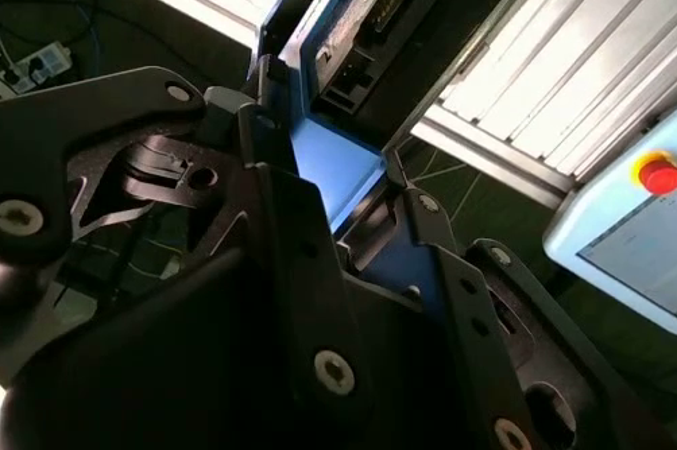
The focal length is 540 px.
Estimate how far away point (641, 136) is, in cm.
47.6
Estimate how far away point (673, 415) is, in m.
1.916
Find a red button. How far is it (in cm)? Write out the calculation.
Pixel: (660, 177)
Endpoints: (647, 163), (673, 190)
Span in pixels = √((673 - 647)² + (190 - 163)²) = 37 px
True span ≈ 3.0 cm
Depth = focal length · true span / span in pixels = 540 · 3.0 / 37 = 43.8 cm
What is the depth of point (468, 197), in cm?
153.3
